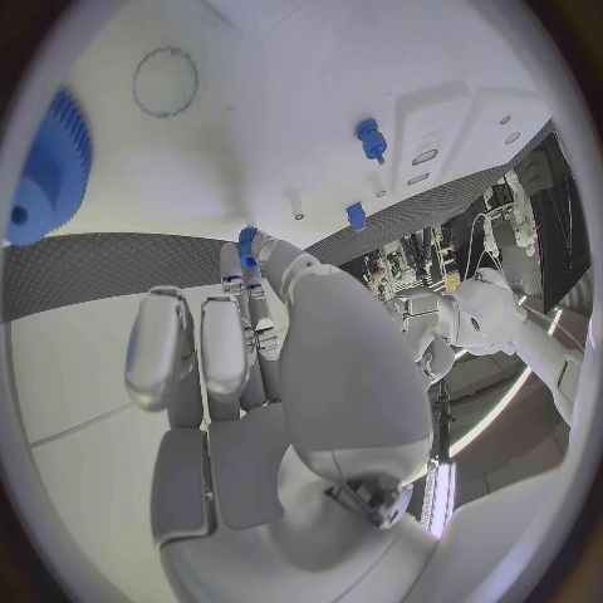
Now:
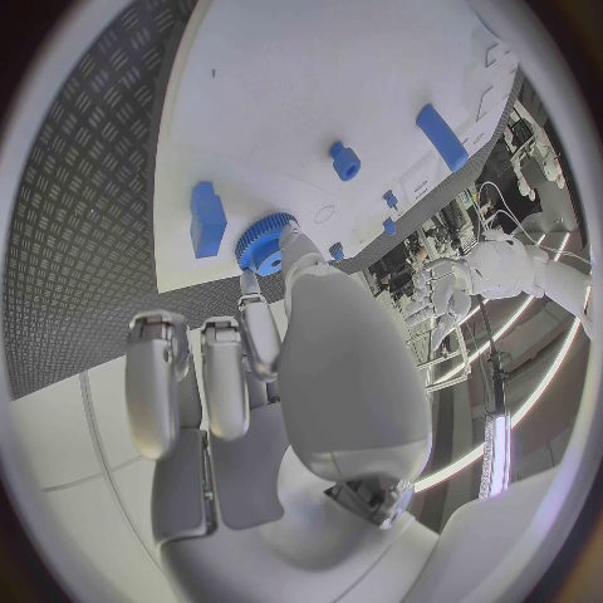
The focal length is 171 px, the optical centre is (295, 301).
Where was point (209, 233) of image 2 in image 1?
moved
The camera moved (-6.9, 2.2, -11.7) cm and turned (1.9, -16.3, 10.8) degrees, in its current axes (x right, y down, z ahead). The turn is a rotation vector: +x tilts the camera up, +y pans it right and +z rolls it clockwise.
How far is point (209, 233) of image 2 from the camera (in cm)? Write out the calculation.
In image 1: it moved, so can't triangulate
Depth by eye ≈ 6.7 cm
